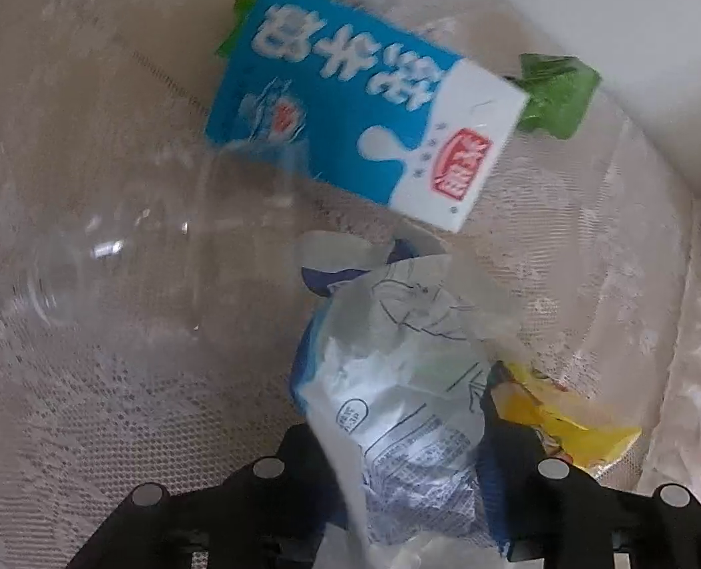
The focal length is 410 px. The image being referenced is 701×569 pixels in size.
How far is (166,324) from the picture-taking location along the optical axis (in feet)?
0.463

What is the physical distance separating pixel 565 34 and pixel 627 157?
0.440ft

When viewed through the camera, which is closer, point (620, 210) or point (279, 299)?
point (279, 299)

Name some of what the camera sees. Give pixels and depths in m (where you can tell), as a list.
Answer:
- clear plastic bottle (145,245)
- yellow wrapper (564,418): 0.135 m
- blue milk carton (358,105): 0.133 m

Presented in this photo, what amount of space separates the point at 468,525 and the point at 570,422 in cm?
7.1

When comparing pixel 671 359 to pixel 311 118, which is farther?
pixel 671 359

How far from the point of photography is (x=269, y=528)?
6.7 cm

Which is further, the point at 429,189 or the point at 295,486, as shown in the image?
the point at 429,189

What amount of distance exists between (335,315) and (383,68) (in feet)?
0.301

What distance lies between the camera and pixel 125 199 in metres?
0.150

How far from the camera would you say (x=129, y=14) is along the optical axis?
179 millimetres

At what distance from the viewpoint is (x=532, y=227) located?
204 millimetres

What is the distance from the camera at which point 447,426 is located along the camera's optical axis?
0.282ft

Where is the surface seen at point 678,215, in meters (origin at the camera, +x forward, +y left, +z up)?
(0.269, -0.280, 0.063)

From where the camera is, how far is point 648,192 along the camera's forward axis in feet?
0.854

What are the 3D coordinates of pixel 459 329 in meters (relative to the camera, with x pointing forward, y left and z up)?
(0.090, -0.024, -0.010)

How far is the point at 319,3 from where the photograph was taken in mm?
117

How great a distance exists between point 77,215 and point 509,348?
0.649ft
